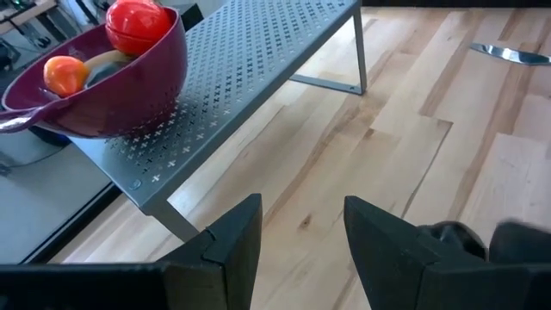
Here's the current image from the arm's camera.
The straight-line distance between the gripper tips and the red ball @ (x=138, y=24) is 22 centimetres.
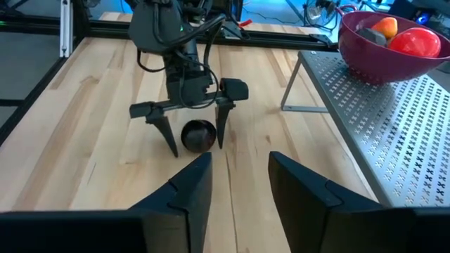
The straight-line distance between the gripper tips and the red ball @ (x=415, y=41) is 32 centimetres.
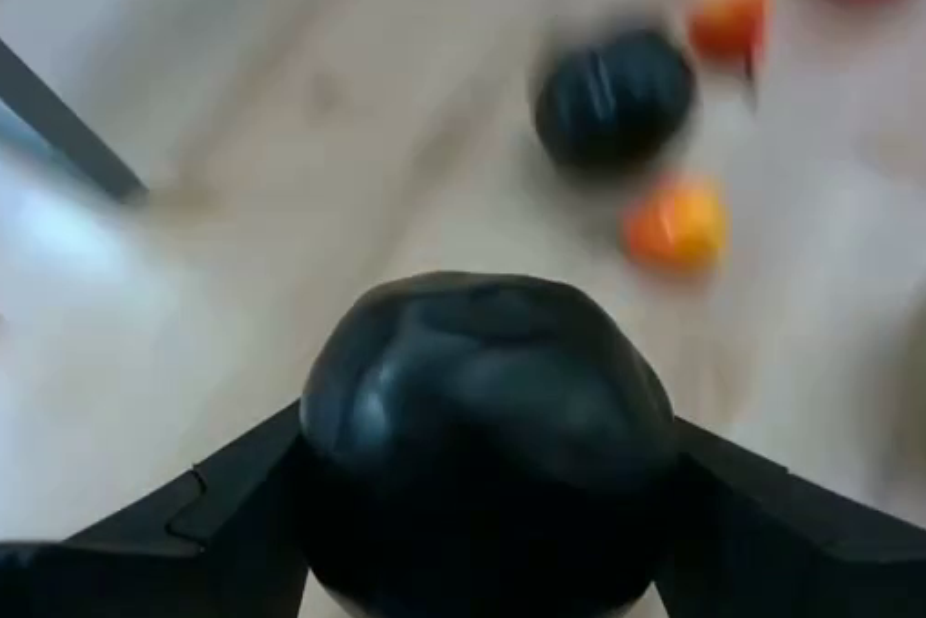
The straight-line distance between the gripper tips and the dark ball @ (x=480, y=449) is 4 centimetres.
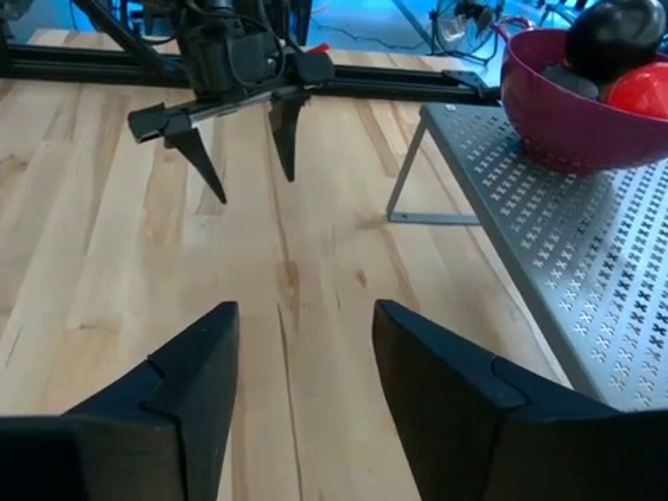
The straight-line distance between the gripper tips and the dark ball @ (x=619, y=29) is 35 centimetres.
